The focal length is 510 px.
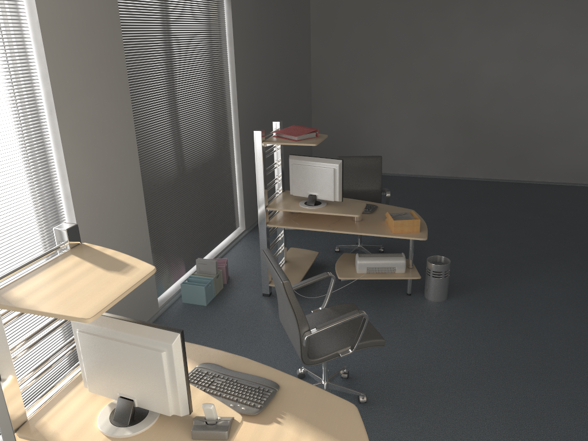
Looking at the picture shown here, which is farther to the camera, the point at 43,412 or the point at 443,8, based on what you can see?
the point at 443,8

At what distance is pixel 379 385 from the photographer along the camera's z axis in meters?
3.56

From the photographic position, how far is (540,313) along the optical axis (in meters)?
4.39

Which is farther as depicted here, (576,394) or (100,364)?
(576,394)

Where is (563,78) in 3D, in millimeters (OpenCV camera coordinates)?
(3937, -2072, 7453)

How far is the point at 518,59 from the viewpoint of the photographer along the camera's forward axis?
297 inches

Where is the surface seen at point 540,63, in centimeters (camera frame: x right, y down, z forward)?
(362, -230, 747)

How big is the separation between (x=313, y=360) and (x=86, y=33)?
2604 millimetres

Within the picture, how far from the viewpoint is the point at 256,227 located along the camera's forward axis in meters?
6.53

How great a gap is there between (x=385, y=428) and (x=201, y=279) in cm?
226

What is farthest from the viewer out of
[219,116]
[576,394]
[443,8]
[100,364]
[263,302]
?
[443,8]

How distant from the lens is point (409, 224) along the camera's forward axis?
13.9 feet

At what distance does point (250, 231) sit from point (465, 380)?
348cm

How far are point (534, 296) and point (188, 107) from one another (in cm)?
370

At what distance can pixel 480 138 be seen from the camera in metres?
8.08

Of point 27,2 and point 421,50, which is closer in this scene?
point 27,2

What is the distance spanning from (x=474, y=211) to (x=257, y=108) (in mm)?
3211

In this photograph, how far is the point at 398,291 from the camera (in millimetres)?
4823

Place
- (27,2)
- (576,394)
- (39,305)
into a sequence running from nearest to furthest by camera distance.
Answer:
(39,305) < (27,2) < (576,394)

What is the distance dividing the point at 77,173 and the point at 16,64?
0.75 meters

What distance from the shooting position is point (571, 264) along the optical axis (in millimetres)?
5280

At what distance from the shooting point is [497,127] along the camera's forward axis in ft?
26.1

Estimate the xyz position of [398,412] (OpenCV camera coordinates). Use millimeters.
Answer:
(681, 1244, 3309)
